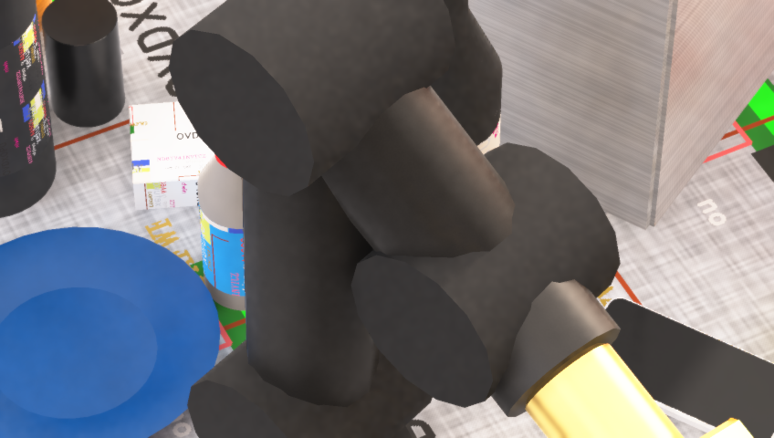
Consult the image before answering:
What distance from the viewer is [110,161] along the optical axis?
6.538 feet

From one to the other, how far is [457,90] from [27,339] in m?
0.34

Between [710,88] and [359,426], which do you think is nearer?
[359,426]

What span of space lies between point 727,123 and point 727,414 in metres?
0.25

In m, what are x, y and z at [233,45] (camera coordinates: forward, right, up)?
(1.446, -0.076, 0.086)

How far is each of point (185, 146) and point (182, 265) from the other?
97mm

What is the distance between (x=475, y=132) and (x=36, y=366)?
32.7cm

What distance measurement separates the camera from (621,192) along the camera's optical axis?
6.364ft

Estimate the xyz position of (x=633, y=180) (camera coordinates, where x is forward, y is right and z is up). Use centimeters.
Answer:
(192.3, 16.3, 2.6)

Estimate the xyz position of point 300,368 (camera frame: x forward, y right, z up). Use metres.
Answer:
(1.649, -0.049, -0.085)

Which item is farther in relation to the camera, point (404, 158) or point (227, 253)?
point (227, 253)

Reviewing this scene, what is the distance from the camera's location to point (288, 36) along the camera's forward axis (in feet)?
4.76

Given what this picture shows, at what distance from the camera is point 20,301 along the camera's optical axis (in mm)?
1904

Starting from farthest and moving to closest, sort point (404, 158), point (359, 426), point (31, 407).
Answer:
point (31, 407) > point (359, 426) > point (404, 158)

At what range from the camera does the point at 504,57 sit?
1.92 m

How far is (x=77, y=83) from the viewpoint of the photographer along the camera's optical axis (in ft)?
6.50

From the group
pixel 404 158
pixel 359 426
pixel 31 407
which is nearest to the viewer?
pixel 404 158

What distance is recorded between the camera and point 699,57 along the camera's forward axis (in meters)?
1.88

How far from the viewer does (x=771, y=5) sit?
77.90 inches

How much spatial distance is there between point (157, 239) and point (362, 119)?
495mm

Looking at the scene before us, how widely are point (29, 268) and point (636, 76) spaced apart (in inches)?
16.45

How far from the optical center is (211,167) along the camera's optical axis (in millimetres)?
1836
